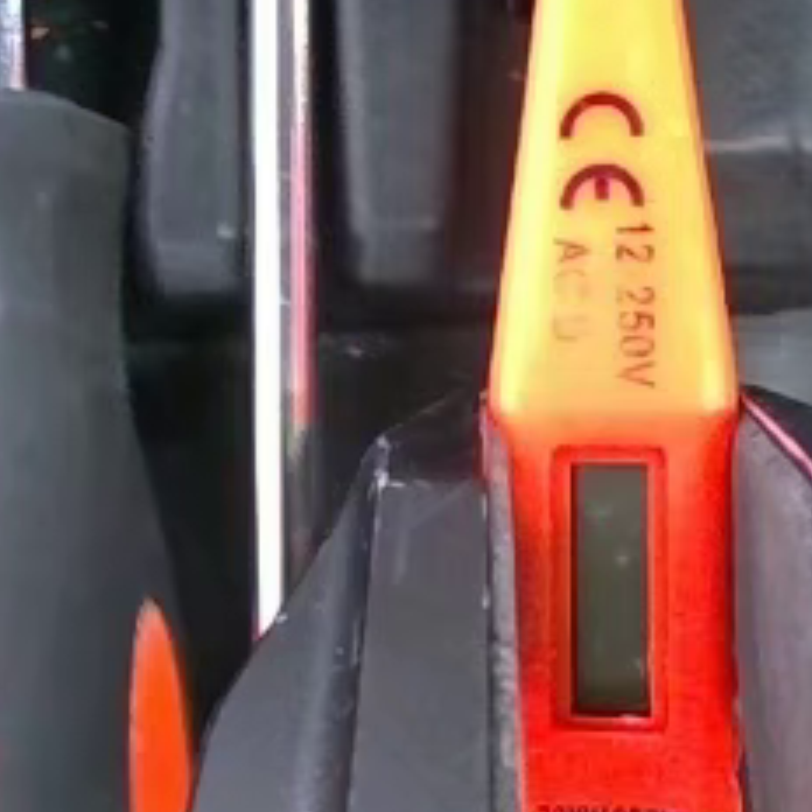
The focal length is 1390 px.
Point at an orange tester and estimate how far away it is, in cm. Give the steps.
Location: (614, 344)
Opposite edges: (494, 347), (729, 345)
Size in the image = √((729 - 494)² + (347 - 345)²) = 235 px
Real size ≈ 1.5 cm
Distance = focal length · real size / size in the image = 1390 · 1.5 / 235 = 8.9 cm
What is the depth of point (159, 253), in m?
0.10
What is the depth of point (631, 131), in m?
0.09
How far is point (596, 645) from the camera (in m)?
0.09
